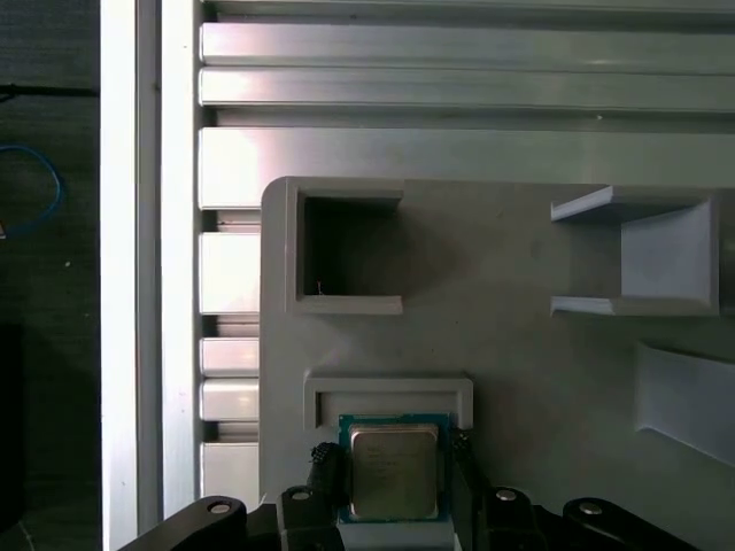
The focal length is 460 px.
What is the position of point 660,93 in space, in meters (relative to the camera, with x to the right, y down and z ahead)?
(0.117, -0.075, 0.179)

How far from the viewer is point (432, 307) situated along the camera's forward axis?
0.553 feet

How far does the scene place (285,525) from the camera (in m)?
0.094

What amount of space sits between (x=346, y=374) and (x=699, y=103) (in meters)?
0.176

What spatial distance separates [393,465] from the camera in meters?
0.150

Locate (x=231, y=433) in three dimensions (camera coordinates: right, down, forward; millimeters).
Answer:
(-52, 58, 174)

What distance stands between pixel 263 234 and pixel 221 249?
1.9cm

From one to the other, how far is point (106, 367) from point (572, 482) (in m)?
0.182

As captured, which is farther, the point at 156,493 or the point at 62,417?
the point at 62,417

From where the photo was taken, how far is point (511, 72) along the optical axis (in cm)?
17.6

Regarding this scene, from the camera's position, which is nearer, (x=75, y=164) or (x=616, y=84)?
(x=616, y=84)

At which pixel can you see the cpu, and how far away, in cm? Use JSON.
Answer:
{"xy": [394, 471], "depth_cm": 15.0}

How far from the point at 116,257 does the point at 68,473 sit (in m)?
1.110

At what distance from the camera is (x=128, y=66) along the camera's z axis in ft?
0.561

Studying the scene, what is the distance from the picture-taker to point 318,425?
0.157m

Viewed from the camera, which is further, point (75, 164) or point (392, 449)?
point (75, 164)

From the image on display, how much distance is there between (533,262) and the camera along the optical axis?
170 millimetres

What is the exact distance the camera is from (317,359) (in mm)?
167

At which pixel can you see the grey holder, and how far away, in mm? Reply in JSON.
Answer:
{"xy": [517, 379], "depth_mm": 170}
